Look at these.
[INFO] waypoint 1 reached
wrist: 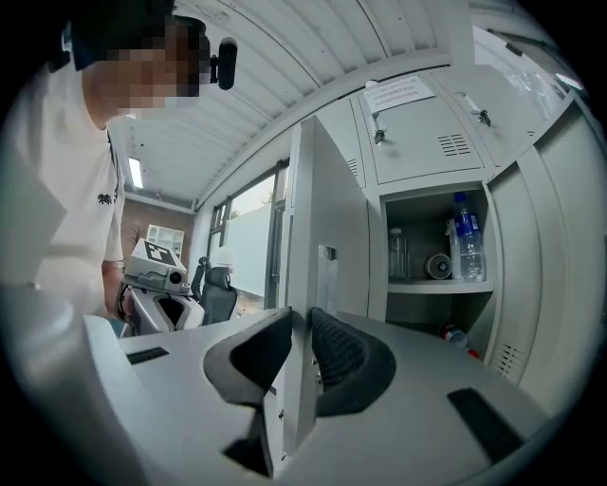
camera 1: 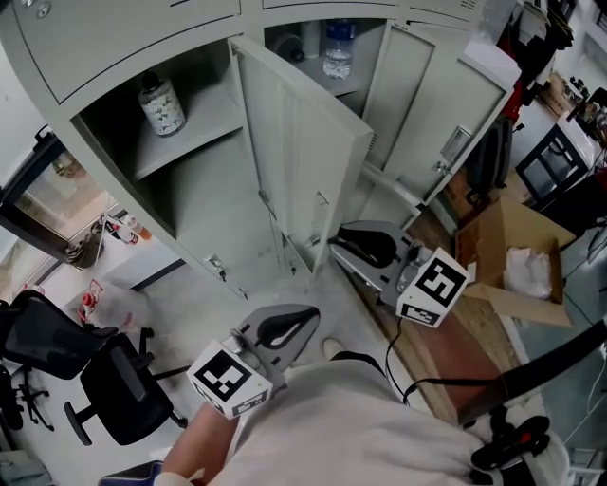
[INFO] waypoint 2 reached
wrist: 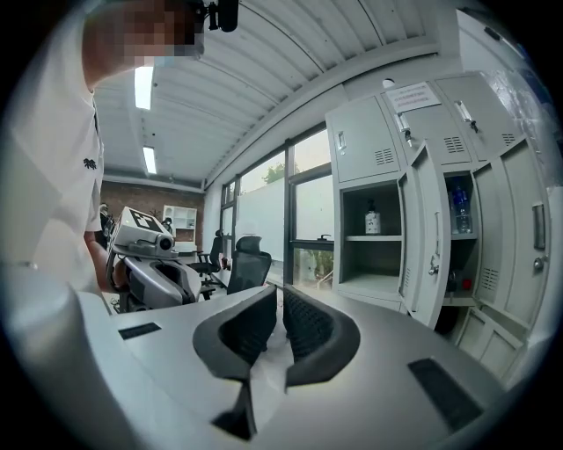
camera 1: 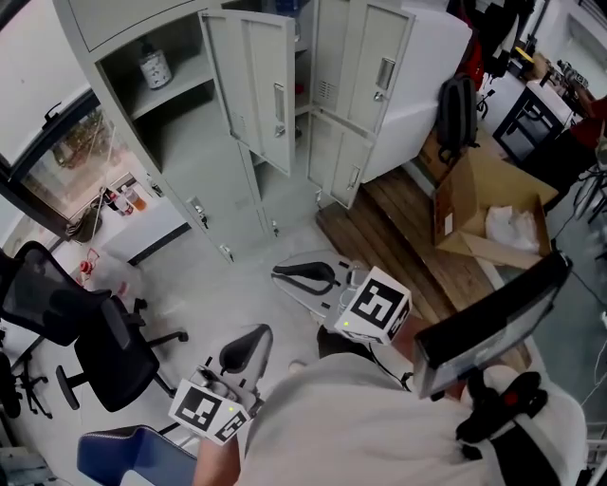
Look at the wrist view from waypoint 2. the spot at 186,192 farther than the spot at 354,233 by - 3.1 m
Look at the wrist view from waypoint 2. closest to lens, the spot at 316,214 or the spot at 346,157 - the spot at 346,157
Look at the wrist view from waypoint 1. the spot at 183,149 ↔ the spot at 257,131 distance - 1.4 m
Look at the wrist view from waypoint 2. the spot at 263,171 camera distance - 2.5 m
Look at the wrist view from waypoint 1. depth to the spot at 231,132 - 1.6 m
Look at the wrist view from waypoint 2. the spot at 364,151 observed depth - 0.5 m
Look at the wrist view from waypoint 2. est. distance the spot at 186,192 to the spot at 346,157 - 4.7 m
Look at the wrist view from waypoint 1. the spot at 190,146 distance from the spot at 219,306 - 2.5 m
